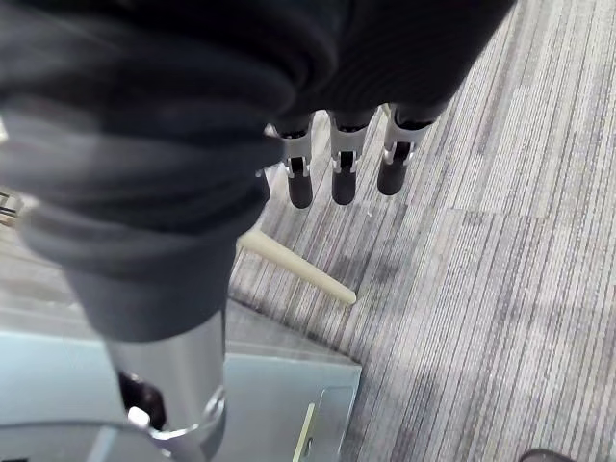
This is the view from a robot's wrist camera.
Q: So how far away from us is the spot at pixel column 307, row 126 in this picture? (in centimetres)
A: 13.3 centimetres.
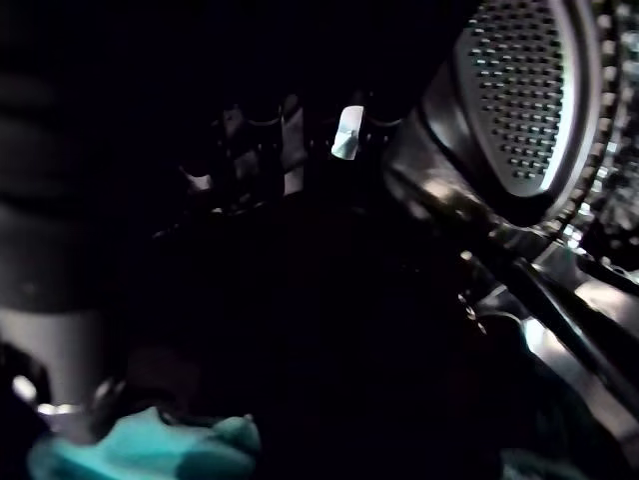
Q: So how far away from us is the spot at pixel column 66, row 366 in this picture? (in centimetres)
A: 6.6 centimetres.
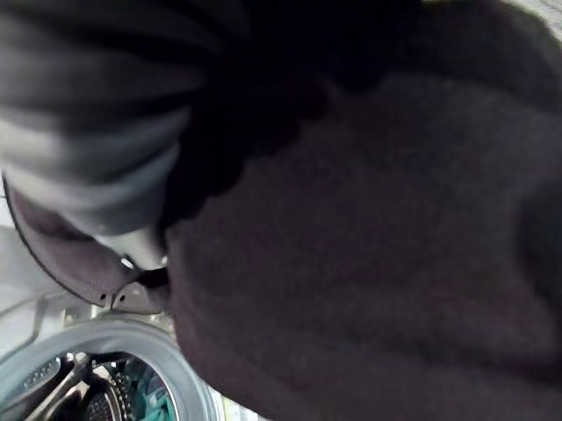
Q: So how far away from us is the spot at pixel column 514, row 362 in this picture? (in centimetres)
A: 6.7 centimetres.
